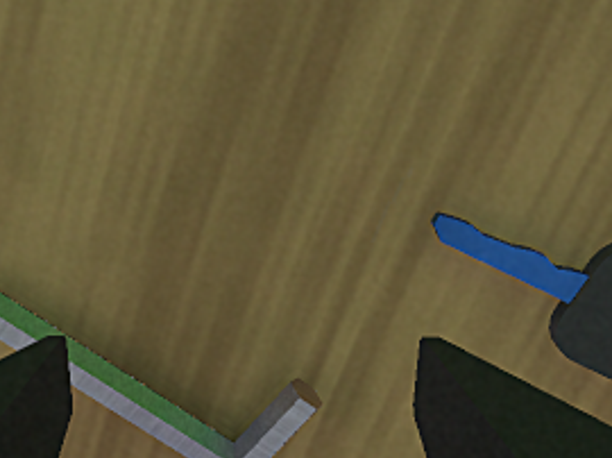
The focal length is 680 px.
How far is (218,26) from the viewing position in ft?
0.384

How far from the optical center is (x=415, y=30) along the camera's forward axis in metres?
0.120

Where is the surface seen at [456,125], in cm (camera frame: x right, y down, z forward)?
(2.7, -1.8, 12.6)

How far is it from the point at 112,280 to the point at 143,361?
0.063 feet

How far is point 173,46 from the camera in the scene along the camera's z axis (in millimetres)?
117

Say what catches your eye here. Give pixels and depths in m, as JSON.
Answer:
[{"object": "hex key", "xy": [148, 402], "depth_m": 0.134}]

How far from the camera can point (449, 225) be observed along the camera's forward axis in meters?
0.129

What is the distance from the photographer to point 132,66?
0.118 meters

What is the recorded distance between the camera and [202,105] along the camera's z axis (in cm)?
12.1

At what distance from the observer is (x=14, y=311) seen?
0.127 metres

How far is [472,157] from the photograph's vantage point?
128mm

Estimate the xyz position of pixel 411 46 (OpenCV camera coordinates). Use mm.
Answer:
(18, -31, 121)
